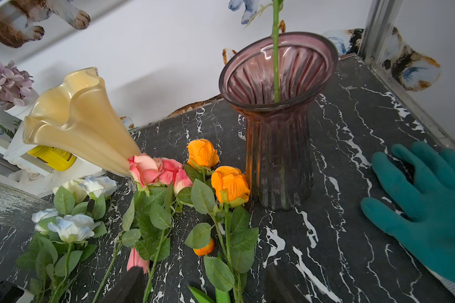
After swapping the positions of the pink tulip at x=133, y=259 and the orange rose at x=229, y=184 in an editor, which side of the orange rose at x=229, y=184 is the pink tulip at x=133, y=259 on, left or right? right
Of the pink tulip at x=133, y=259 or the orange rose at x=229, y=184, which one would someone be wrong to call the one on the right in this photo? the pink tulip
A caption banner slides in from one edge of the photo. From which edge, top or bottom, must it come to cover the pink tulip at x=133, y=259 before the orange rose at x=229, y=184? bottom
